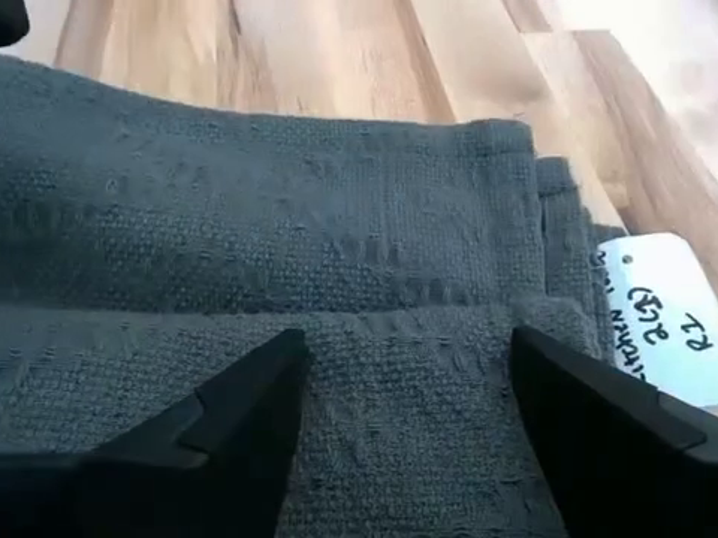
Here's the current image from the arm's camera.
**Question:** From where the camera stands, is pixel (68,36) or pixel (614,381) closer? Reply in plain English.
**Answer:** Of pixel (68,36) and pixel (614,381), the camera is closer to pixel (614,381).

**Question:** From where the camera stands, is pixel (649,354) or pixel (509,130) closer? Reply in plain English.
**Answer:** Of pixel (649,354) and pixel (509,130), the camera is closer to pixel (649,354).

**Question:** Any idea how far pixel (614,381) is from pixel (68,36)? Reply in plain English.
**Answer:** The straight-line distance between pixel (614,381) and pixel (68,36) is 23.1 cm.

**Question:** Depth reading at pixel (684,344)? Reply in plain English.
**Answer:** The camera is separated from pixel (684,344) by 13.1 cm.

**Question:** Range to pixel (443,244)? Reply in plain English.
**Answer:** From the viewpoint of this photo, pixel (443,244) is 13.1 cm away.

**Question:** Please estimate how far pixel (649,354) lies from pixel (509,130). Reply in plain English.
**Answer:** As the crow flies, pixel (649,354) to pixel (509,130) is 7.9 cm.

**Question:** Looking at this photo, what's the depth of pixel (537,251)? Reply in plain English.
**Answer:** Pixel (537,251) appears at a camera distance of 13.2 cm.

